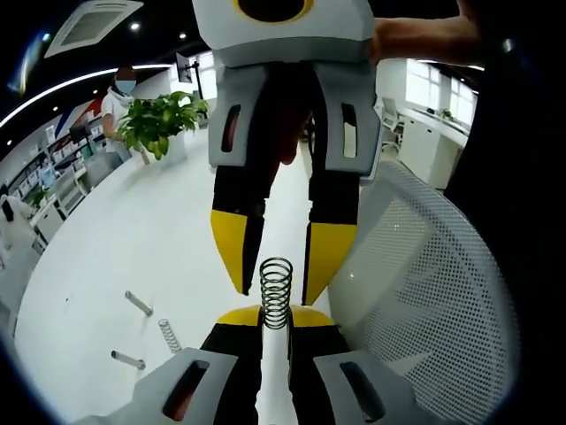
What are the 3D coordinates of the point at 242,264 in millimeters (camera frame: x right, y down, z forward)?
(-18, 22, 91)

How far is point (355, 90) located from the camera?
67mm

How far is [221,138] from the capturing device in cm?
8.3

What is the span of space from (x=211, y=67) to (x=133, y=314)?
6097mm

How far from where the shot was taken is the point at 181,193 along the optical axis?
1.559 ft

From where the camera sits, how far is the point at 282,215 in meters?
0.365

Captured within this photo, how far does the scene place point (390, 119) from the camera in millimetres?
2119

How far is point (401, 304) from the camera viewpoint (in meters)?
0.178

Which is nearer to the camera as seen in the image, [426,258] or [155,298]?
[426,258]

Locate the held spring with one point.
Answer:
(276, 287)

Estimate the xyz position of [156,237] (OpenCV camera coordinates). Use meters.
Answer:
(-0.263, 0.037, 0.345)

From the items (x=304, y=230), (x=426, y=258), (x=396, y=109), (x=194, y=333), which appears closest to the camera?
(x=426, y=258)

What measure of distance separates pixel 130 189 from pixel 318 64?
79.0 cm

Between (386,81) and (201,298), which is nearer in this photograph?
(201,298)

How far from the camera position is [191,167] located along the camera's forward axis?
0.612m

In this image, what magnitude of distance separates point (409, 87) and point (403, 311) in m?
4.795

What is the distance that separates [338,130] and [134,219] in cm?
53.9

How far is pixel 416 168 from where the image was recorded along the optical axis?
1830 millimetres
